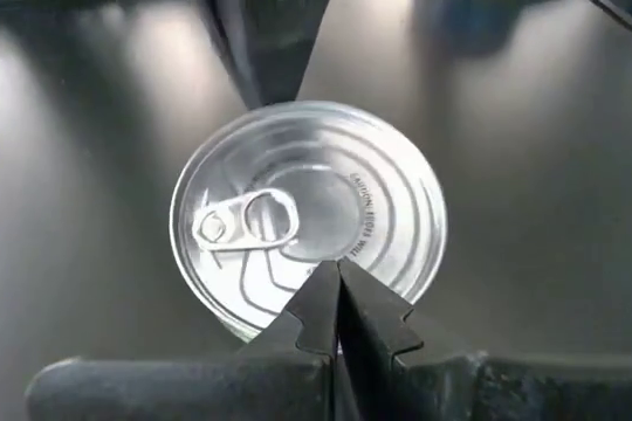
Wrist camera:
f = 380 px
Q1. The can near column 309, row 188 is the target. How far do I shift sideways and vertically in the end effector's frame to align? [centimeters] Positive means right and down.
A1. -0.9, -2.2

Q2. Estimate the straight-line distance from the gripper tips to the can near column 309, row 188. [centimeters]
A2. 3.0

